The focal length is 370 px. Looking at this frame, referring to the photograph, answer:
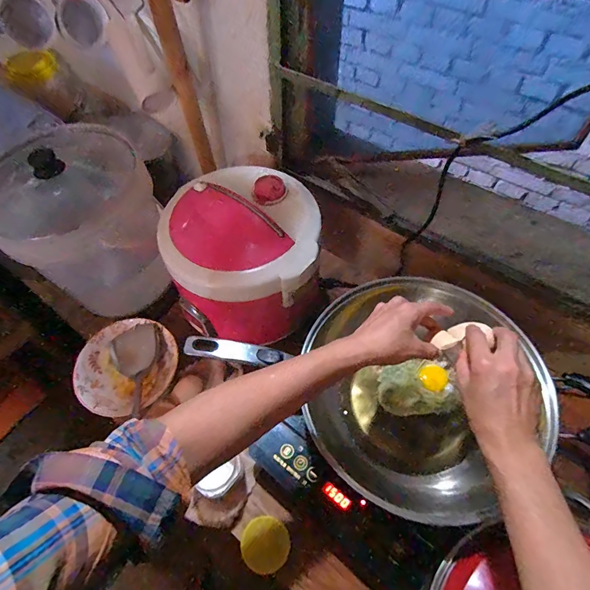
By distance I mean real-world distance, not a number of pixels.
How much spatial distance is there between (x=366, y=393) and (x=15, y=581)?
0.468 m

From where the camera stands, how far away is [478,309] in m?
0.562

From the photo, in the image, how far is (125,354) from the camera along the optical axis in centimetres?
66.9

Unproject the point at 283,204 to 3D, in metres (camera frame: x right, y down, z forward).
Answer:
(-0.019, -0.144, 0.600)

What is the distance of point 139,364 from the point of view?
657 millimetres

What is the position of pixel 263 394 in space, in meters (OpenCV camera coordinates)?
(-0.029, 0.091, 0.339)

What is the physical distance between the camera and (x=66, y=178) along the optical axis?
59.7 centimetres

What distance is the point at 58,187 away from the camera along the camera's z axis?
60.4cm

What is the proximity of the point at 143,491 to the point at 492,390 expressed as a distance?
0.311 meters

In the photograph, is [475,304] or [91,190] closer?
[475,304]

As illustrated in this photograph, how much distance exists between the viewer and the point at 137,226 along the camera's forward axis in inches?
29.54

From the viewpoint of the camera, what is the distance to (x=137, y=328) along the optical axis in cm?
68.5

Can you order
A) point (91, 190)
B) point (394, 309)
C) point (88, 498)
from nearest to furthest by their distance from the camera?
point (88, 498)
point (394, 309)
point (91, 190)

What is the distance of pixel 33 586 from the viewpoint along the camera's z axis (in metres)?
0.198

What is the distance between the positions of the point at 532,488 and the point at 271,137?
623mm

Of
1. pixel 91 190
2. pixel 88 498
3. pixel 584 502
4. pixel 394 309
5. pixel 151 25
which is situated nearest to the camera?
pixel 88 498

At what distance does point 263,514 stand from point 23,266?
540 mm

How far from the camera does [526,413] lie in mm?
347

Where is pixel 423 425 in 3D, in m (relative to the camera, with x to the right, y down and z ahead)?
(0.191, 0.196, 0.561)

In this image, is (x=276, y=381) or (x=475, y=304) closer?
(x=276, y=381)

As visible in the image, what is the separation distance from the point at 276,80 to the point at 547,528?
0.640 meters

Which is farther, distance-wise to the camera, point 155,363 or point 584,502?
point 155,363

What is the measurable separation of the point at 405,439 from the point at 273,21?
62.9 centimetres
